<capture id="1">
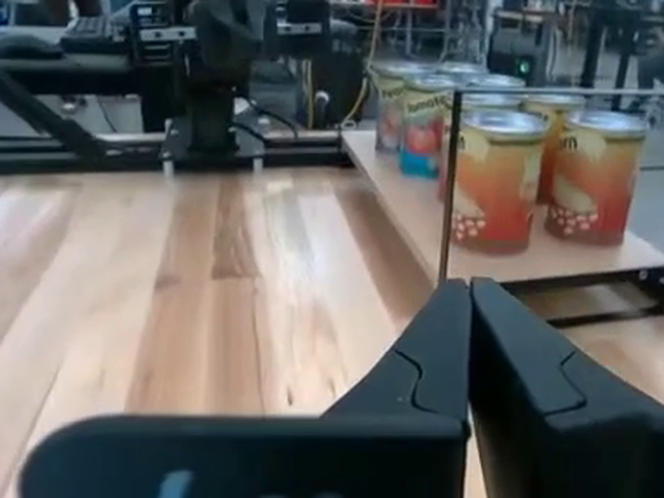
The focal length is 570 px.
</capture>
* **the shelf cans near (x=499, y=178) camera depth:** 16.3 in.
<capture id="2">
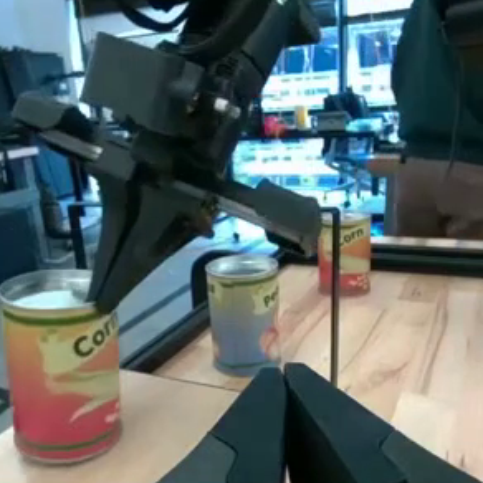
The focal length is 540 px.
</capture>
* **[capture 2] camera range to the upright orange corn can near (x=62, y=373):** 12.7 in.
